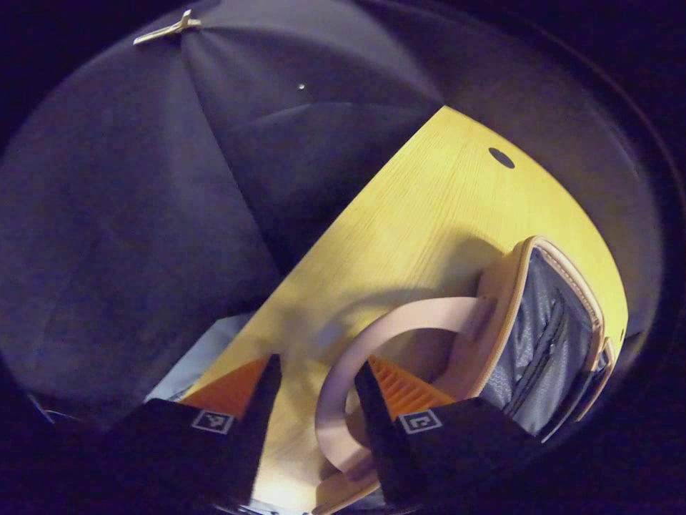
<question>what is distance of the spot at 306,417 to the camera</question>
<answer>Approx. 4.9 inches</answer>
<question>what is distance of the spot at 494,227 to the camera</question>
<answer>Approx. 7.9 inches</answer>
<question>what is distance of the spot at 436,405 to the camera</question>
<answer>Approx. 2.8 inches</answer>
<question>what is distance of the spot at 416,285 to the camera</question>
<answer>Approx. 6.7 inches</answer>
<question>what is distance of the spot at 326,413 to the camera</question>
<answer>Approx. 3.8 inches</answer>
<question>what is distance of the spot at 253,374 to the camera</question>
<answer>Approx. 3.9 inches</answer>
